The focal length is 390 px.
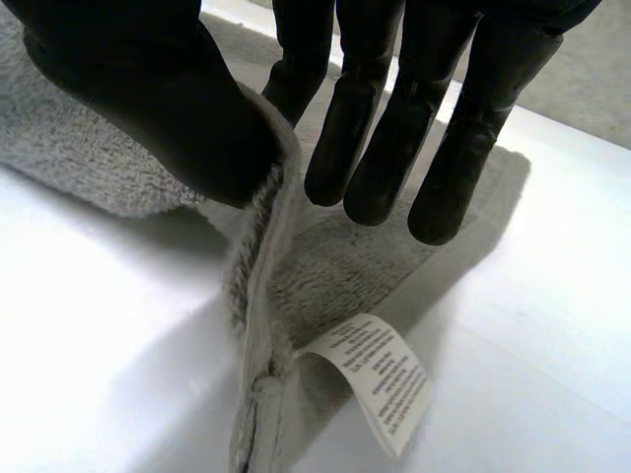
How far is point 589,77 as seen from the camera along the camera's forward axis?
54.6 centimetres

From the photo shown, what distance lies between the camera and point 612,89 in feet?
1.768
